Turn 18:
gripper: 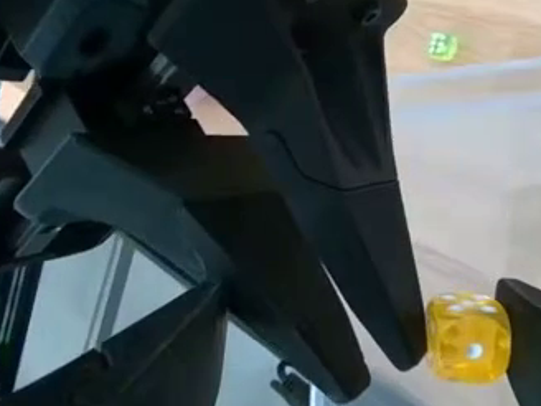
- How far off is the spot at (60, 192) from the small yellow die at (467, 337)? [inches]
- 3.8 in
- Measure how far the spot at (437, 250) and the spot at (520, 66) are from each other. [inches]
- 4.5 in
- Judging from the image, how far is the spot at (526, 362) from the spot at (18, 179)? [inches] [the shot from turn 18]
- 5.1 in
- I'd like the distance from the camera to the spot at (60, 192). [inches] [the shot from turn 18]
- 5.2 in
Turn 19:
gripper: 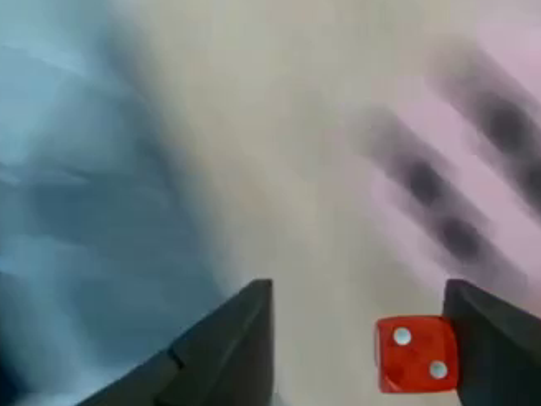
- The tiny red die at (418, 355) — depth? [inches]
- 3.6 in
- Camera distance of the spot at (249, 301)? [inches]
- 3.7 in
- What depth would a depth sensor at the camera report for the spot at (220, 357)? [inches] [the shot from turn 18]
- 4.0 in
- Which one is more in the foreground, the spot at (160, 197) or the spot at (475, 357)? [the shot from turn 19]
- the spot at (475, 357)
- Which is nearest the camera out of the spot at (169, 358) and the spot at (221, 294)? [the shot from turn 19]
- the spot at (169, 358)
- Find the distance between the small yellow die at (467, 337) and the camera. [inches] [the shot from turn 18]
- 3.9 in
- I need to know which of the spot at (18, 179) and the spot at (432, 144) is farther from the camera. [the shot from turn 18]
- the spot at (432, 144)
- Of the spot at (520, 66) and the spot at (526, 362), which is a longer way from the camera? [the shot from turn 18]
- the spot at (520, 66)
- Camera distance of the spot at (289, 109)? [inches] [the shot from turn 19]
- 10.5 in
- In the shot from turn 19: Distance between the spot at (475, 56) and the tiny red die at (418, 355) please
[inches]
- 6.7 in
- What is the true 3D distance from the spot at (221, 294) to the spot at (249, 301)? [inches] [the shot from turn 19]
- 8.0 in
